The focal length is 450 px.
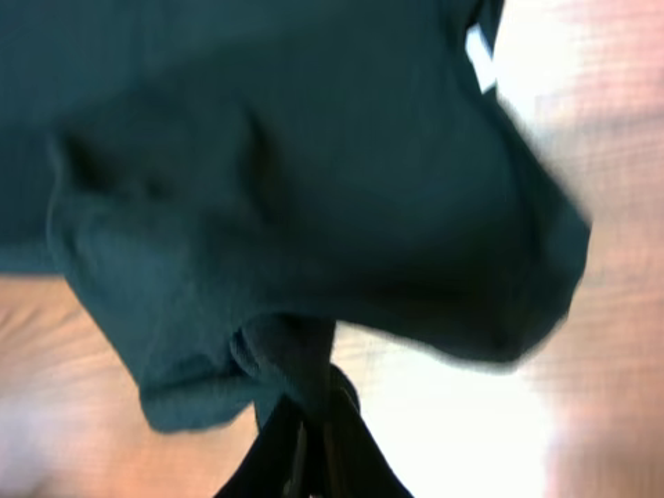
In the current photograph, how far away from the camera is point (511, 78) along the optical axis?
0.852 feet

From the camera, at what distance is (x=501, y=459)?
0.962 ft

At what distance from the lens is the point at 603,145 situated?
0.253 m

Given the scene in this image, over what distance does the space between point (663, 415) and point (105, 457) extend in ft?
1.348

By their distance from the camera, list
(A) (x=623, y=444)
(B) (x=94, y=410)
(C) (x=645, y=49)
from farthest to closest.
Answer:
(B) (x=94, y=410)
(A) (x=623, y=444)
(C) (x=645, y=49)

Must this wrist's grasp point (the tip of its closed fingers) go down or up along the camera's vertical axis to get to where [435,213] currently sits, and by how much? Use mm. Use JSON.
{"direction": "up", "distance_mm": 56}

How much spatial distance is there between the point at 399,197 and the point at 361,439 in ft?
0.711

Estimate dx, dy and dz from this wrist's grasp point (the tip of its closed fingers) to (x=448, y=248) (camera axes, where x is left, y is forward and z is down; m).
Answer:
(-0.074, 0.176, -0.035)

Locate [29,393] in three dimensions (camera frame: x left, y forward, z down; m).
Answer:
(0.271, 0.389, 0.130)

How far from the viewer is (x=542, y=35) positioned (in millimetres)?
253

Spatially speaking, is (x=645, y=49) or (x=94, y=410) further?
(x=94, y=410)

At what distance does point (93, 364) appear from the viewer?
366 mm

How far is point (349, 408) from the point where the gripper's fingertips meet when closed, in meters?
0.018

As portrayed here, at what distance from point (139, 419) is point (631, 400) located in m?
0.351

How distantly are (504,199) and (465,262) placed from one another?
0.139 ft

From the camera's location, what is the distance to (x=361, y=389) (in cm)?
31.0

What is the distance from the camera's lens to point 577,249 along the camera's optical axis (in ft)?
0.861

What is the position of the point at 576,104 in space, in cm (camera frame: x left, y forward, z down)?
(-13.6, 25.4, -8.1)

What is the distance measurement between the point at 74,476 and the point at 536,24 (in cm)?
49.6

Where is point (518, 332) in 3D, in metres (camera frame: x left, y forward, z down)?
(-0.110, 0.270, 0.050)

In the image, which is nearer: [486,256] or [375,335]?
[486,256]

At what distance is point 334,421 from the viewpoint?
75 mm

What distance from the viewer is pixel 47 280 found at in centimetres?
36.4

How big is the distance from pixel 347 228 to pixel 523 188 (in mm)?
105

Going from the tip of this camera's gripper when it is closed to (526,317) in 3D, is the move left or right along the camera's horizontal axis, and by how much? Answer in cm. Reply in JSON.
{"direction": "right", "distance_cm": 11.9}

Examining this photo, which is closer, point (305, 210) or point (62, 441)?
point (305, 210)

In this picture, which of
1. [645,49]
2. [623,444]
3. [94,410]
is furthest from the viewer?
[94,410]
